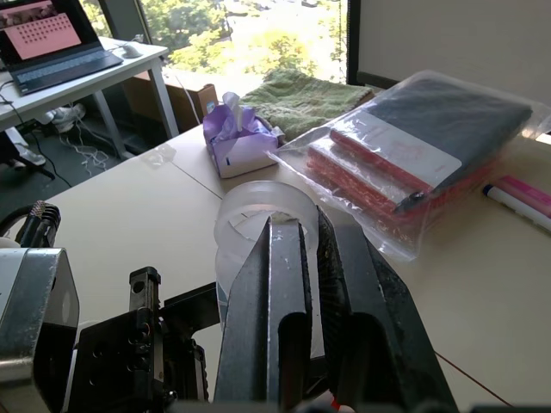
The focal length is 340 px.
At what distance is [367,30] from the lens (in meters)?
0.797

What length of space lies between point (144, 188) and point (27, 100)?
2.230 ft

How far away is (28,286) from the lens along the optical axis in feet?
0.279

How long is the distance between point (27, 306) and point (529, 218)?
0.442 metres

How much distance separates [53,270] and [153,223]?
0.368 m

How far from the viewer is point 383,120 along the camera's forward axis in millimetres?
432

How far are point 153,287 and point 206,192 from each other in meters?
0.322

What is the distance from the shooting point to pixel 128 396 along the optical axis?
4.57 inches

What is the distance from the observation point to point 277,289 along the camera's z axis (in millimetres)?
64

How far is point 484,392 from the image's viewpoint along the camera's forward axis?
25.3 cm

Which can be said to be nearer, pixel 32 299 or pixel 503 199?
pixel 32 299

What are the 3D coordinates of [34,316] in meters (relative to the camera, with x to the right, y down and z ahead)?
(-0.058, 0.027, 0.082)

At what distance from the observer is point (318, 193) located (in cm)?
41.2

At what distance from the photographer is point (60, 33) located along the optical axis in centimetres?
107.5

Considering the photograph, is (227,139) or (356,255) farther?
(227,139)

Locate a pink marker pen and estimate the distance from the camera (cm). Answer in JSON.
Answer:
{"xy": [531, 194], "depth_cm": 37.5}

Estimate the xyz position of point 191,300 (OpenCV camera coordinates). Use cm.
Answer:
(-3.9, 4.7, 16.8)
